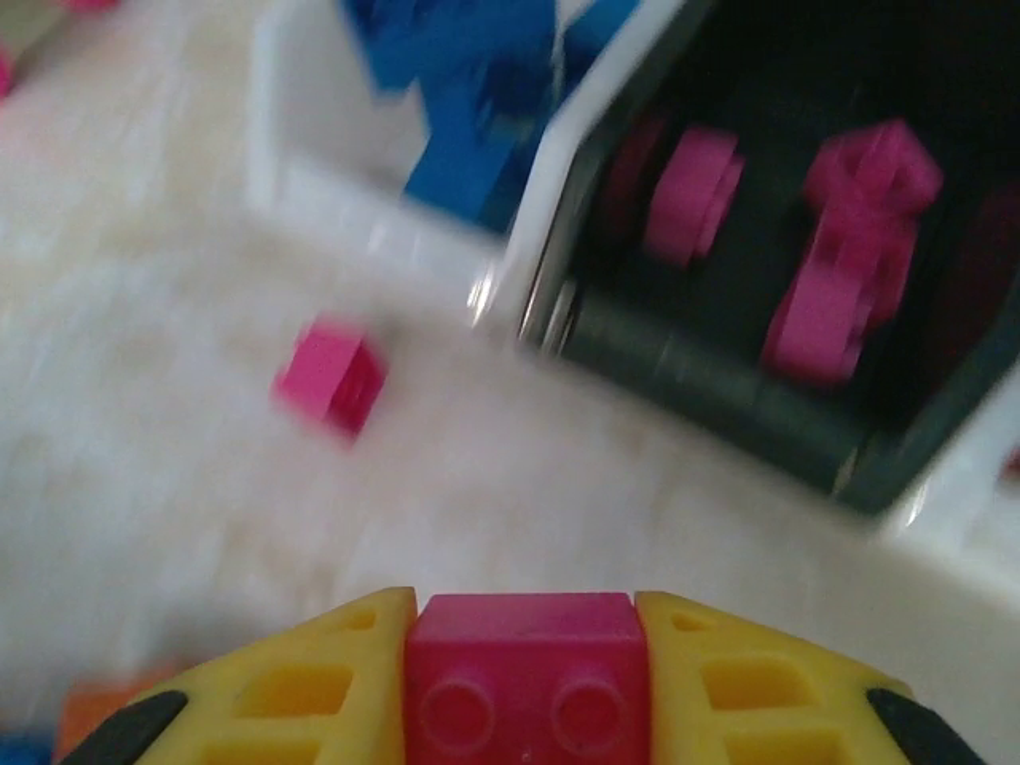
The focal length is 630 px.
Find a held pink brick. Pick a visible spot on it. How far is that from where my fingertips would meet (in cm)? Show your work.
Where the fingertips would meet: pixel (514, 626), depth ≈ 9.3 cm
Held pink brick: pixel (526, 678), depth ≈ 7.7 cm
Forward = object depth − fingertip depth = 7.7 − 9.3 = -1.6 cm
Right of the fingertips ≈ 0.1 cm
Down from the fingertips ≈ 0.0 cm
Straight-line distance = √(forward² + right² + down²) = √((-1.6)² + 0.1² + 0.0²) = 1.6 cm
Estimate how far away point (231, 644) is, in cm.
20.4
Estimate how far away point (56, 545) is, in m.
0.222
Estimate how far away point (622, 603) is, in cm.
8.8
